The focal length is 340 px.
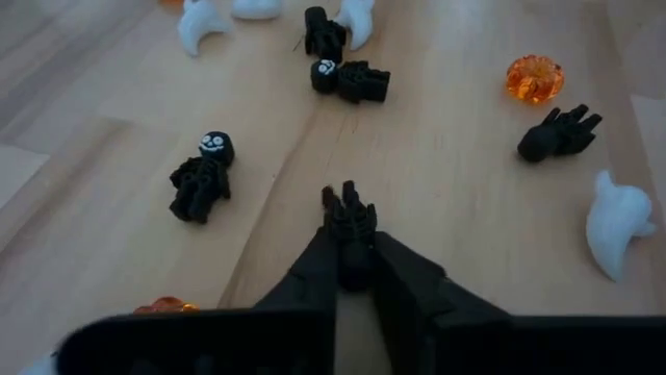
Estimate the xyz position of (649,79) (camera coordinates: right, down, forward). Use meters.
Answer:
(0.130, -0.046, 0.138)

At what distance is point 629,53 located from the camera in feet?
0.481

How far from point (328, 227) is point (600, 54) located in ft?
0.476

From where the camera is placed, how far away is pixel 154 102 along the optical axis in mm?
131

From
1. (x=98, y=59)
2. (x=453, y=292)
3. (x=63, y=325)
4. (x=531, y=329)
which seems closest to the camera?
(x=531, y=329)

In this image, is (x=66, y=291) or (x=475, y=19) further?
(x=475, y=19)

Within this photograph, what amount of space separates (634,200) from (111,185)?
0.168 metres

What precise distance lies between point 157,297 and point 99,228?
0.031 m

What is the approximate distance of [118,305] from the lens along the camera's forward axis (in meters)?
0.093

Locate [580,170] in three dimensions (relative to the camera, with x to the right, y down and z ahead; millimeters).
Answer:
(86, -7, 117)

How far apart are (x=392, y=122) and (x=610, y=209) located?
0.075 m

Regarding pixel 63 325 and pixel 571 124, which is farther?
pixel 571 124

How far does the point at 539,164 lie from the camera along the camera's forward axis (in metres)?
0.119

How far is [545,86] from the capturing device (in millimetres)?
128

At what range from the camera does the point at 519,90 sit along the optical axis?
0.133m

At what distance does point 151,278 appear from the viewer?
97 mm

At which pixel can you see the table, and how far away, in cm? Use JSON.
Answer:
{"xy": [447, 178], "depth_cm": 11.5}

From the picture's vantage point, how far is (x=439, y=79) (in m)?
0.139
